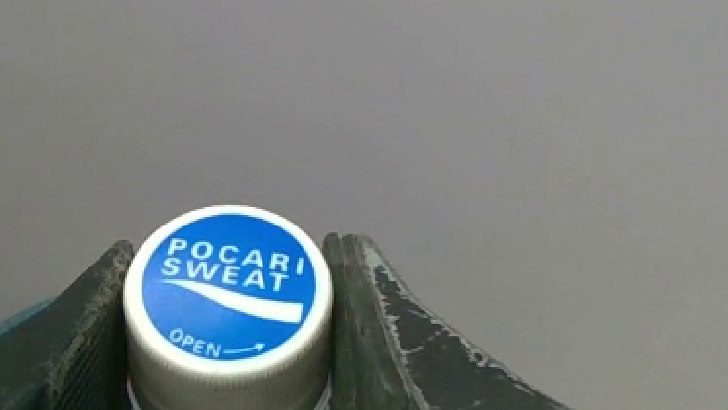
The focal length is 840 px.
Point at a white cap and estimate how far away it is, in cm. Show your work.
Pixel: (227, 301)
Endpoints: (127, 333), (328, 333)
Apparent size = 328 - 127 = 201 px
Real size ≈ 2.4 cm
Depth = focal length * real size / apparent size = 840 * 2.4 / 201 = 10.0 cm
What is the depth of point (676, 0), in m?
0.40
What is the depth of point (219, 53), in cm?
48.9
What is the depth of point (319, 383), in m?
0.08
